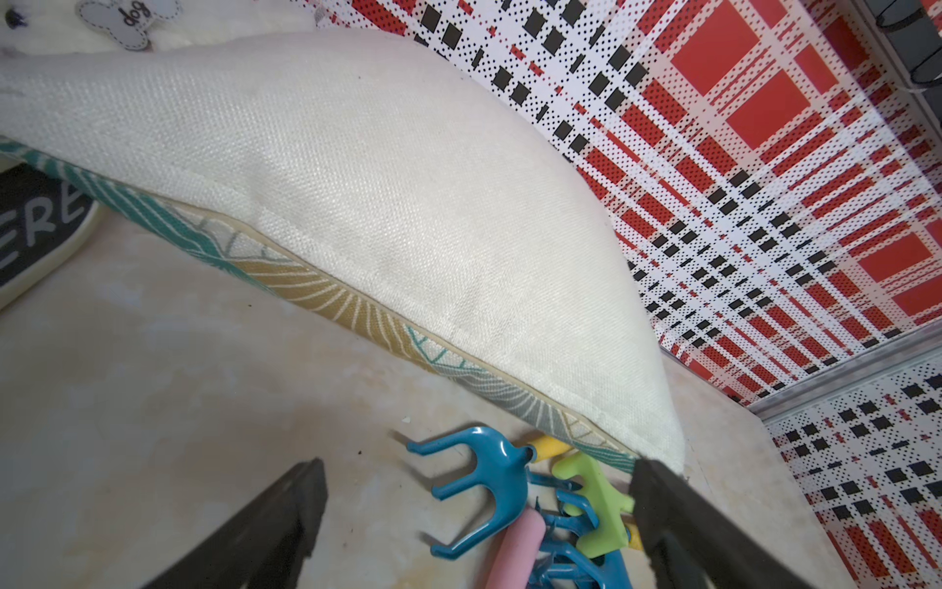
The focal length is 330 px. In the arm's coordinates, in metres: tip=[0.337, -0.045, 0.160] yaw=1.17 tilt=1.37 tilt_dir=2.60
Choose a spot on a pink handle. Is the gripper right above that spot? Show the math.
Pink handle: at (515, 559)
Spot straight below the gripper: (320, 581)
Gap right in the picture ≈ 0.118 m
Gap up in the picture ≈ 0.019 m
Picture right, in the arm's axes = (cos(yaw), sin(yaw)) = (cos(1.17), sin(1.17)) = (0.390, 0.921)
Picture up, in the arm's axes = (-sin(yaw), cos(yaw)) = (-0.921, 0.390)
Move = gap right × picture right + gap up × picture up = 0.118 × (0.390, 0.921) + 0.019 × (-0.921, 0.390) = (0.029, 0.116) m
New position = tip + move = (0.337, -0.045) + (0.029, 0.116) = (0.366, 0.071) m
Length of the move = √(0.029² + 0.116²) = 0.120 m
Lined up (within 0.02 m)? 0.120 ≥ 0.02, so no
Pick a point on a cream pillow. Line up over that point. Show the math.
Cream pillow: at (319, 158)
Spot straight below the gripper: (320, 581)
Gap right in the picture ≈ -0.086 m
Gap up in the picture ≈ 0.120 m
Picture right, in the arm's axes = (cos(yaw), sin(yaw)) = (cos(1.17), sin(1.17)) = (0.390, 0.921)
Picture up, in the arm's axes = (-sin(yaw), cos(yaw)) = (-0.921, 0.390)
Move = gap right × picture right + gap up × picture up = -0.086 × (0.390, 0.921) + 0.120 × (-0.921, 0.390) = (-0.144, -0.032) m
New position = tip + move = (0.337, -0.045) + (-0.144, -0.032) = (0.193, -0.077) m
Length of the move = √((-0.144)² + (-0.032)²) = 0.148 m
Lined up already (within 0.02 m)? 0.148 ≥ 0.02, so no
